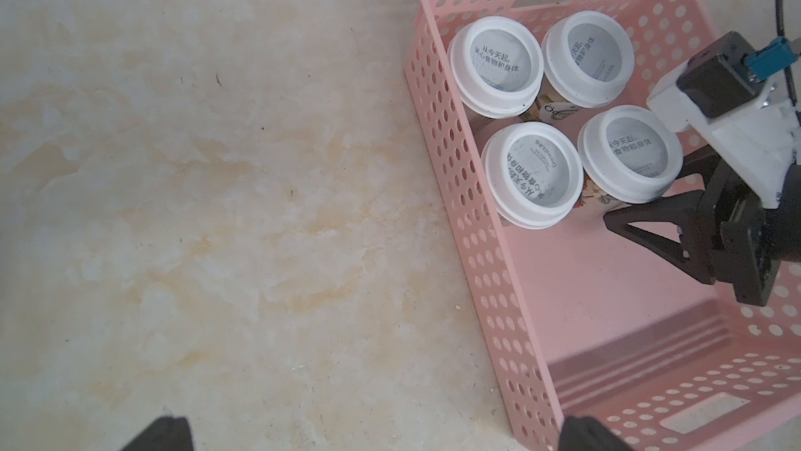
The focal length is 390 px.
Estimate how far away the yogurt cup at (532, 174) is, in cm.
28.0
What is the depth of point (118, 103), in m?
0.301
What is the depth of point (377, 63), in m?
0.351
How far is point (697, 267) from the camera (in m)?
0.268
